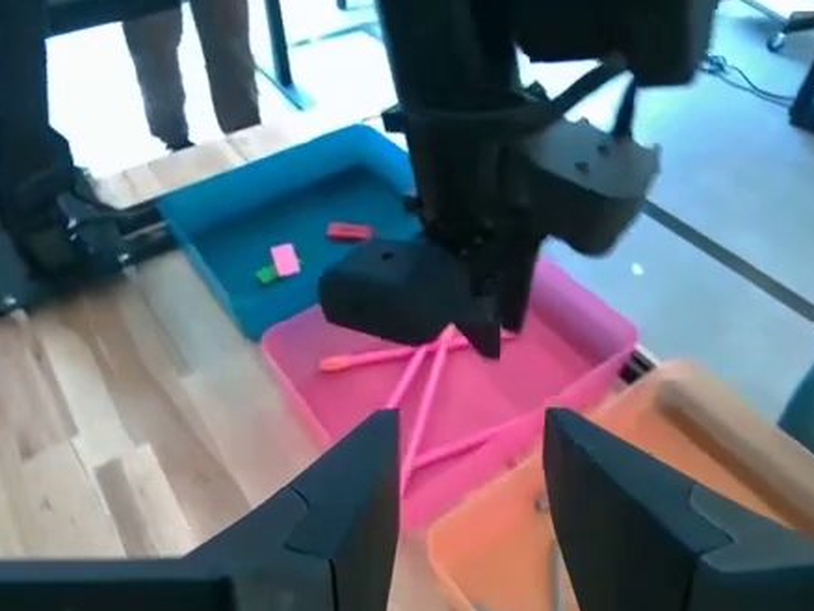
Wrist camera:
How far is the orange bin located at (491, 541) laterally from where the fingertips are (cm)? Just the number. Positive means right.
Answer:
+3.9
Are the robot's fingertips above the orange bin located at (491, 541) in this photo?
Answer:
yes
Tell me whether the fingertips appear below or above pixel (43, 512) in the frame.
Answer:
above
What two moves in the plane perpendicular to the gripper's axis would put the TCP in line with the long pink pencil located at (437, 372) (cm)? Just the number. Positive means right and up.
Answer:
(+0.2, -16.6)
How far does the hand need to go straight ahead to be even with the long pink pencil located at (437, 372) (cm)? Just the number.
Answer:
38.9
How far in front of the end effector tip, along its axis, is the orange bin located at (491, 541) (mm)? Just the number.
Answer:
259
